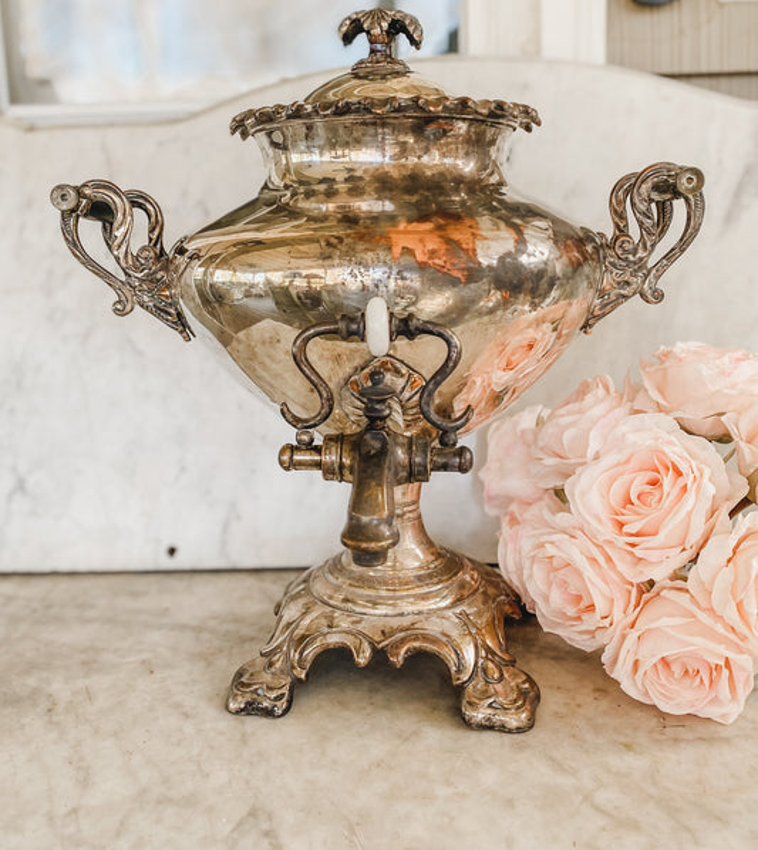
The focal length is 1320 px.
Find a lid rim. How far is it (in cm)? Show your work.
Position in the image: (388, 110)
Edges: (232, 121), (534, 110)
Apparent span = √((534 - 232)² + (121 - 110)²) = 302 px
Actual span ≈ 15.9 cm
Distance from the camera = focal length · actual span / apparent span = 1320 · 15.9 / 302 = 69.5 cm
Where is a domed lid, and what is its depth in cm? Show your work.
Position in the image: (384, 85)
Edges: (239, 114), (535, 111)
Apparent span = √((535 - 239)² + (114 - 111)²) = 296 px
Actual span ≈ 16.1 cm
Distance from the camera = focal length · actual span / apparent span = 1320 · 16.1 / 296 = 71.8 cm
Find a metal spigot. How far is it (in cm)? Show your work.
Position in the image: (376, 442)
Edges: (370, 565), (393, 320)
Apparent span = √((393 - 370)² + (565 - 320)²) = 246 px
Actual span ≈ 12.9 cm
Distance from the camera = focal length · actual span / apparent span = 1320 · 12.9 / 246 = 69.2 cm
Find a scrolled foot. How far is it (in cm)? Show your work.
Position in the image: (499, 698)
Edges: (464, 691), (536, 705)
Apparent span = √((536 - 464)² + (705 - 691)²) = 73 px
Actual span ≈ 4.1 cm
Distance from the camera = focal length · actual span / apparent span = 1320 · 4.1 / 73 = 74.1 cm
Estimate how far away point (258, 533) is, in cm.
99.8
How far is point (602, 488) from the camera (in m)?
0.734
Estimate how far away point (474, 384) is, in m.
0.726
